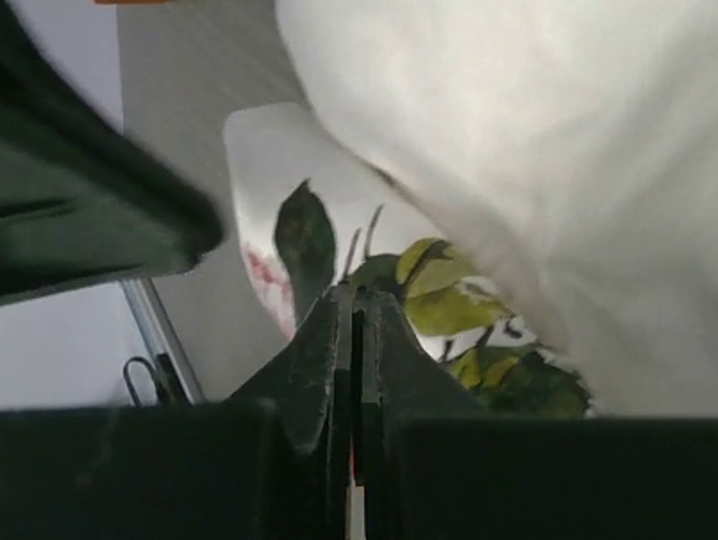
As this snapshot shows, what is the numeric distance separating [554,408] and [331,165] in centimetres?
10.3

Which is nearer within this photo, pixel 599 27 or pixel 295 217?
pixel 599 27

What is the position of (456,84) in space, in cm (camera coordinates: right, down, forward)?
(2.5, -4.7, 17.5)

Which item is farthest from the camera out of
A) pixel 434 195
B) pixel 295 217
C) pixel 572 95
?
pixel 295 217

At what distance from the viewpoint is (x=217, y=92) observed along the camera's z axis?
0.40 metres

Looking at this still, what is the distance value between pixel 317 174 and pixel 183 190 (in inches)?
1.61

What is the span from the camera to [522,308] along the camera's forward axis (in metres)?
0.17

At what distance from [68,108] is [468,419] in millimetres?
193

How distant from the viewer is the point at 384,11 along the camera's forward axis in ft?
0.62

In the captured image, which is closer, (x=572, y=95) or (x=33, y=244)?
(x=572, y=95)

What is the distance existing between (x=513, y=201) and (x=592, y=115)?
0.03 metres

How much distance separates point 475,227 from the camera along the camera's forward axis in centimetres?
17.9

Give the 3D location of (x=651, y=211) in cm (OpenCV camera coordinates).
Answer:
(5.6, -1.1, 13.3)

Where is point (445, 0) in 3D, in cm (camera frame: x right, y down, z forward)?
(2.2, -6.8, 17.1)

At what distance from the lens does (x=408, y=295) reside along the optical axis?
0.17m

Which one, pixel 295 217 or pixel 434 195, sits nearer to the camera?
pixel 434 195

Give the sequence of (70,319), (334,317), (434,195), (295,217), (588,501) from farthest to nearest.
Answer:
(70,319) > (295,217) > (434,195) > (334,317) > (588,501)

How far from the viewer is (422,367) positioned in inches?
3.81

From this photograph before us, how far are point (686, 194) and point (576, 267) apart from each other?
0.03m

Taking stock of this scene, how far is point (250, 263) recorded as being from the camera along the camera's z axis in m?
0.24

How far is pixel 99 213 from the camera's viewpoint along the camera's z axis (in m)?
0.19

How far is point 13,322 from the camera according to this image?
33.20 inches

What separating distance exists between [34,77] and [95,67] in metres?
0.55
